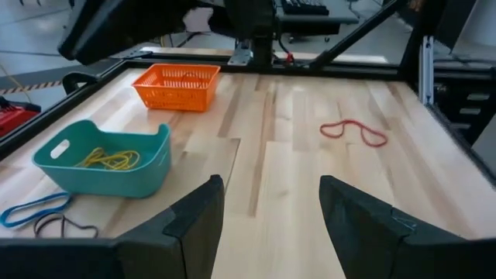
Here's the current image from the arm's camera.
The distance from the fingertips to the teal basket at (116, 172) is 23.9 cm.
